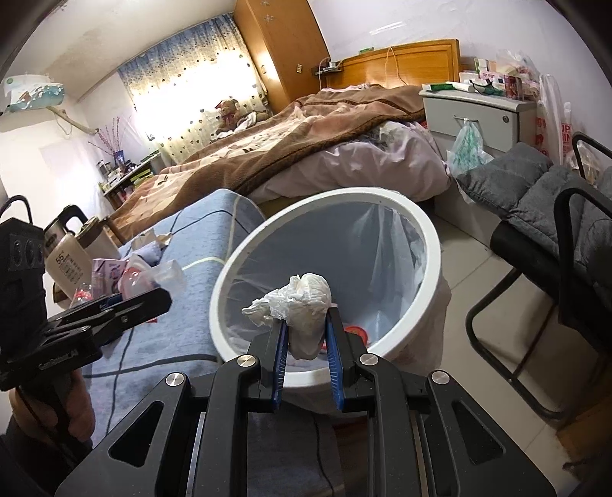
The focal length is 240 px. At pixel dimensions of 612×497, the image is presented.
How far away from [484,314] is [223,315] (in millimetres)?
757

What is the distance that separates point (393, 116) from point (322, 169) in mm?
391

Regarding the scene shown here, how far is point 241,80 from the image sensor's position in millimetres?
2123

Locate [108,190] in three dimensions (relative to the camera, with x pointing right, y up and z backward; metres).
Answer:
(-2.155, 0.733, -1.842)

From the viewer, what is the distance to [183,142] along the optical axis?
2.31m

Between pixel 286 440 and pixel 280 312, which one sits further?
pixel 286 440

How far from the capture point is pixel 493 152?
508mm

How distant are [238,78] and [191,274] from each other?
9.386 ft

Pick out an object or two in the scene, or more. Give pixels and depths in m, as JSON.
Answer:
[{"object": "crumpled white tissue", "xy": [301, 302], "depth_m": 0.109}]

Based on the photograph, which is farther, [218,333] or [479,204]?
[479,204]

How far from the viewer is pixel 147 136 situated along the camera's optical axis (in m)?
2.09

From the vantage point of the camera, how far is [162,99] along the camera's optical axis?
1930mm

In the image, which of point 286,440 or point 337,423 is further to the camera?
point 337,423

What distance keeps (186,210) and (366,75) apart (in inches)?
62.84

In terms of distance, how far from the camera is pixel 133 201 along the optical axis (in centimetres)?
120.0

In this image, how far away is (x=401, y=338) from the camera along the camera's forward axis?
134 millimetres

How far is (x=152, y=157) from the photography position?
80.24 inches

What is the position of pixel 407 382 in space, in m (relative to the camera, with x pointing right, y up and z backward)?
(0.036, -0.044, -0.069)
